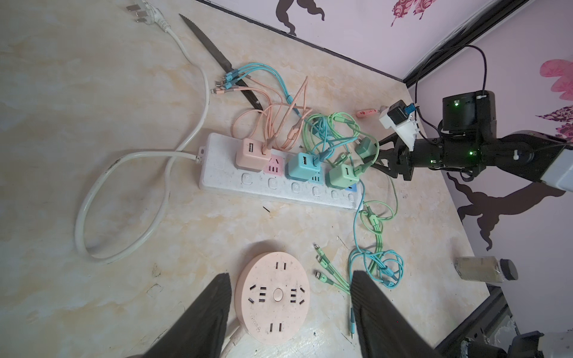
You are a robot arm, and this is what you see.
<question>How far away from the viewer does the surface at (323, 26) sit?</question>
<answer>55.9 cm.</answer>
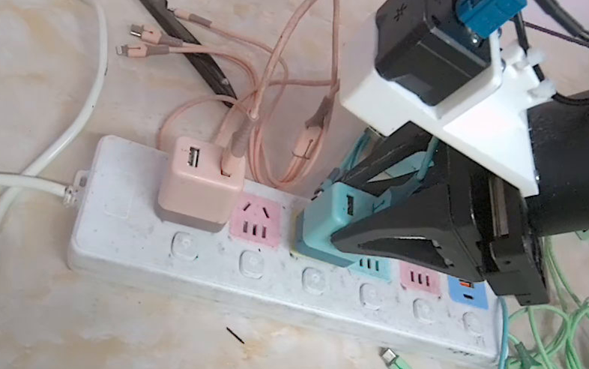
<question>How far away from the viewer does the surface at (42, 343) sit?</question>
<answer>25.0 cm.</answer>
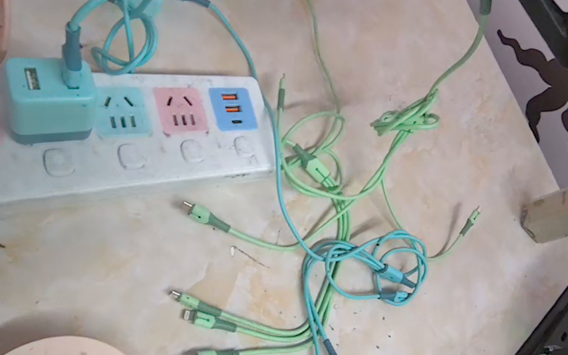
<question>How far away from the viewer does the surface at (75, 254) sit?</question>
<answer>29.7 cm.</answer>
